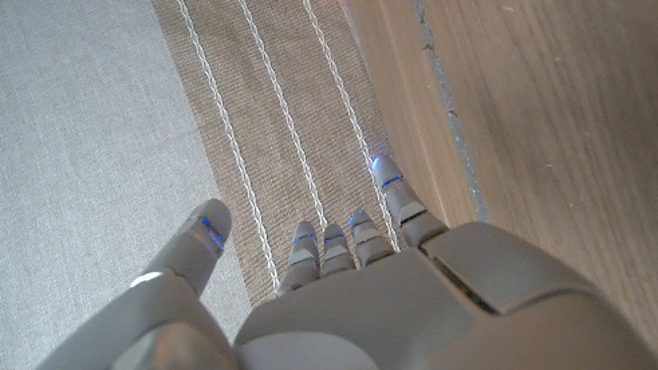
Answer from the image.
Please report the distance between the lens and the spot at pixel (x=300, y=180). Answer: 50.6cm
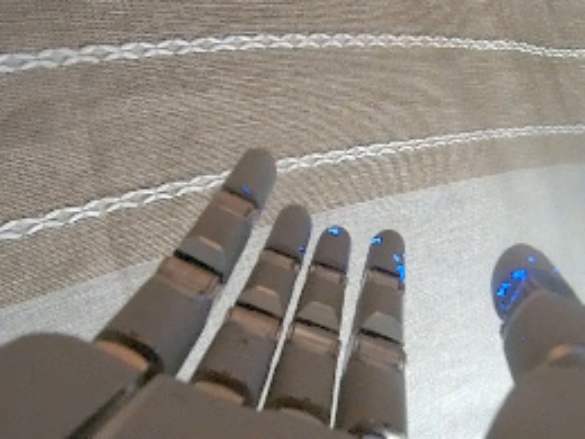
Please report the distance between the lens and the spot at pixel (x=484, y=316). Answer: 71.6cm
